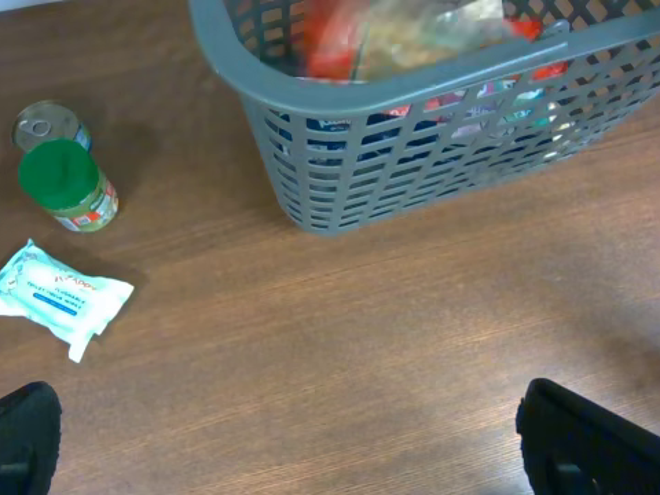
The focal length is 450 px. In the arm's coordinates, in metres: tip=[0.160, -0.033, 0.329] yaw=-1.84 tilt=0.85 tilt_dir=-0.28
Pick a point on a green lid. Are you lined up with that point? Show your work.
Green lid: pixel (58, 167)
Spot straight below the gripper: (297, 428)
Gap right in the picture ≈ -0.229 m
Gap up in the picture ≈ 0.224 m
Picture right, in the arm's axes = (cos(yaw), sin(yaw)) = (cos(-1.84), sin(-1.84)) = (-0.266, -0.964)
Picture up, in the arm's axes = (-sin(yaw), cos(yaw)) = (0.964, -0.266)
Move = gap right × picture right + gap up × picture up = -0.229 × (-0.266, -0.964) + 0.224 × (0.964, -0.266) = (0.277, 0.161) m
Target = tip + move = (0.160, -0.033) + (0.277, 0.161) = (0.437, 0.128) m
Distance to move = √(0.277² + 0.161²) = 0.320 m
Lined up (within 0.02 m)? 0.320 ≥ 0.02, so no
